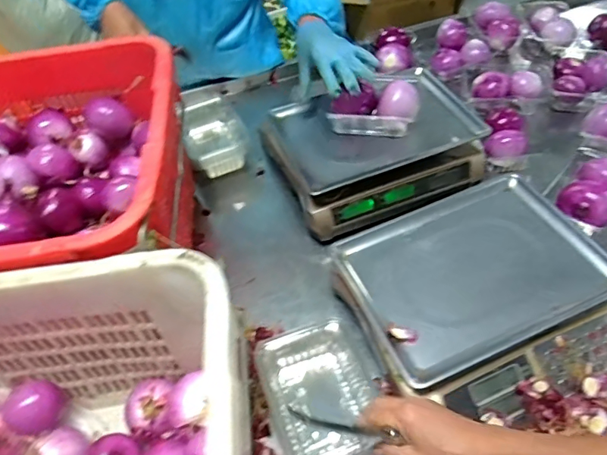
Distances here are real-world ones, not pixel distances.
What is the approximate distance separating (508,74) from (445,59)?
0.149 metres

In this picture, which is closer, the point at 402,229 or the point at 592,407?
the point at 592,407

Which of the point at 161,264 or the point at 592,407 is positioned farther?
the point at 592,407

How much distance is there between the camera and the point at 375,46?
1143mm

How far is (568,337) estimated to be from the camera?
0.606 metres

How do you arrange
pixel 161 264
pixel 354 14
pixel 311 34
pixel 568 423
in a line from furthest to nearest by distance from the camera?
pixel 354 14
pixel 311 34
pixel 568 423
pixel 161 264

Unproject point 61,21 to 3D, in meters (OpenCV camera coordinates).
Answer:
(-0.947, -0.802, 1.870)

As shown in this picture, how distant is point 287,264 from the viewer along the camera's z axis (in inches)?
32.05

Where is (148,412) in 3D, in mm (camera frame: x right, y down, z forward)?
(-194, 231, 581)

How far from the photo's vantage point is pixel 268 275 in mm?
797

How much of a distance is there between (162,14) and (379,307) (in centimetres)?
71.4

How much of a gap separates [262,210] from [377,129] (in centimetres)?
26.6

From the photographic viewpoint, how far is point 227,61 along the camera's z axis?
1.052 m

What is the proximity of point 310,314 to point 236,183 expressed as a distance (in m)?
0.347

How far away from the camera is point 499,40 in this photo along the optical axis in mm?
1133

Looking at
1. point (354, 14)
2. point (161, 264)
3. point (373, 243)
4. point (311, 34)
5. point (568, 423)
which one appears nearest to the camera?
point (161, 264)

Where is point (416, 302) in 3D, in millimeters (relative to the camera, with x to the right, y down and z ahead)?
(153, 101, 633)

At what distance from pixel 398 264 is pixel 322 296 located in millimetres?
156

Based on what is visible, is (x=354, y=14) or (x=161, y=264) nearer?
(x=161, y=264)

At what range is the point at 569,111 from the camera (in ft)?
3.319

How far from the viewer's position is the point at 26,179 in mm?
647

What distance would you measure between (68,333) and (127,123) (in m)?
0.359

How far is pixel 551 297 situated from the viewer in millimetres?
624
